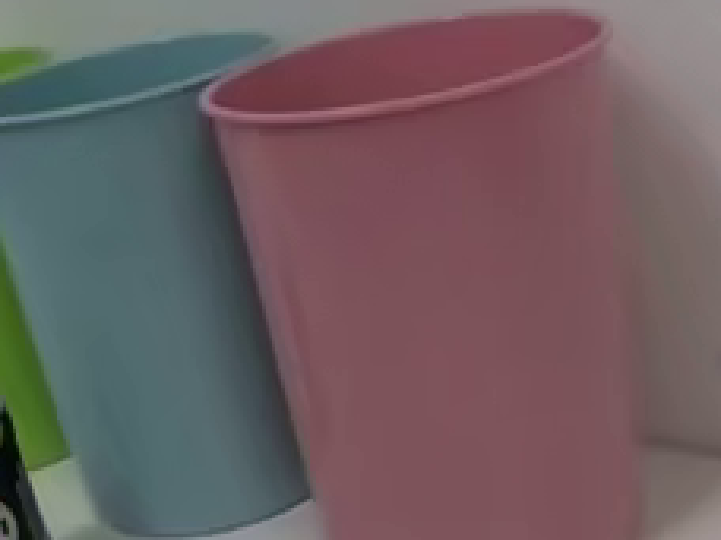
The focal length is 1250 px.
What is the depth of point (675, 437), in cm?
61.4
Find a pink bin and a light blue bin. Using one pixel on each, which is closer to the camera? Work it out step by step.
Pink bin: pixel (441, 266), depth ≈ 45.2 cm
Light blue bin: pixel (121, 232), depth ≈ 55.6 cm
Comparison: 45.2 < 55.6
Closer to the camera: pink bin
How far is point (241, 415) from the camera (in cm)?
60.5
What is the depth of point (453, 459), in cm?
48.9
